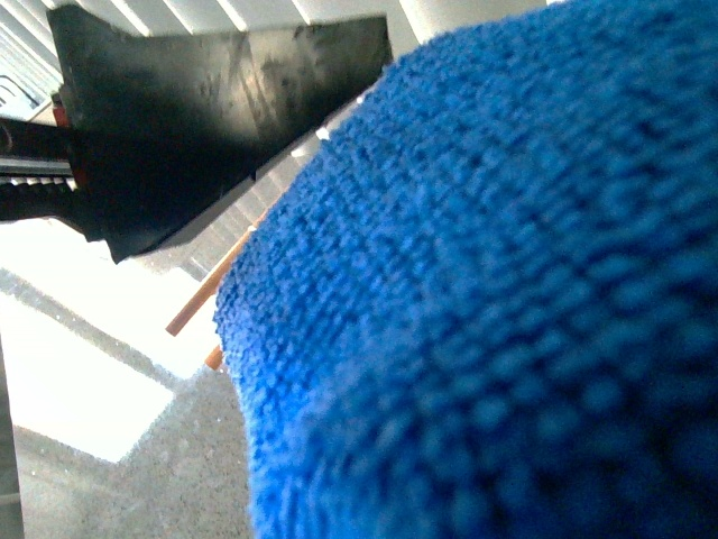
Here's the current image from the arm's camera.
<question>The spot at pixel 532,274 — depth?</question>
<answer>7.7 cm.</answer>
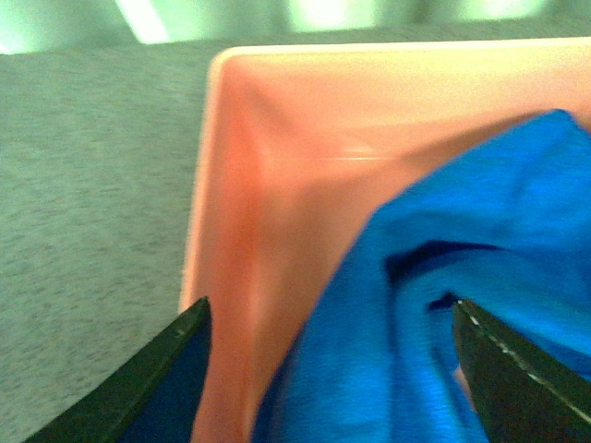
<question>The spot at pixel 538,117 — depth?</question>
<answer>22.2 cm.</answer>
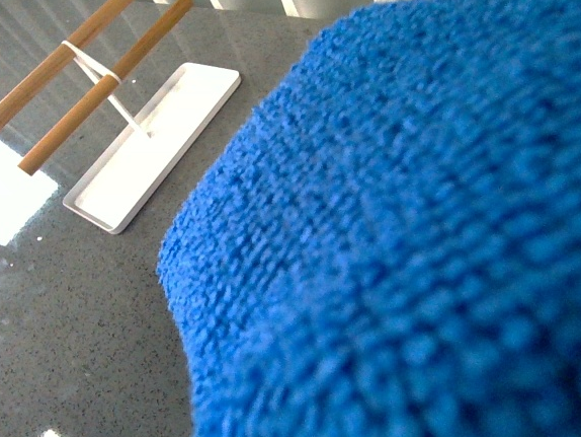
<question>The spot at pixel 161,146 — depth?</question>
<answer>48.8 cm.</answer>
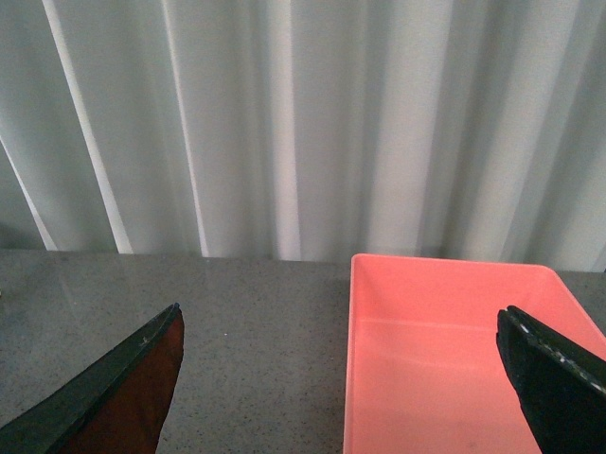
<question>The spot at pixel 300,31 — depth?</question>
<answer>48.5 cm.</answer>
